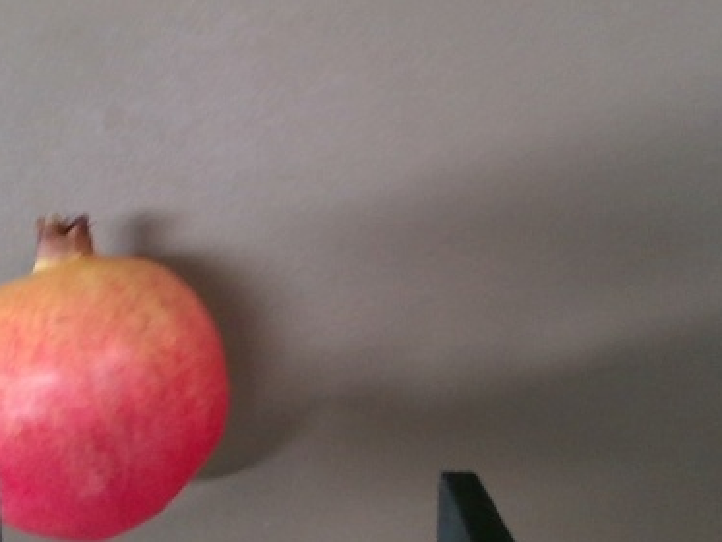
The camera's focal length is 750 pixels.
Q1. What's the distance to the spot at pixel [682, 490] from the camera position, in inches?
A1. 9.4

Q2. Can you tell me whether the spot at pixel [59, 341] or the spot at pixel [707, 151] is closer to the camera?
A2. spot at pixel [59, 341]

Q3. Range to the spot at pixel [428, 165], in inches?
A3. 9.0

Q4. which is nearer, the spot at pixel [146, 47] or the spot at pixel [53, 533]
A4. spot at pixel [53, 533]

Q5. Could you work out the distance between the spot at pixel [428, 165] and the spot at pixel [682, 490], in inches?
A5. 4.8

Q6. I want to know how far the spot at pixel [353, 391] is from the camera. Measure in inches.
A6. 9.5

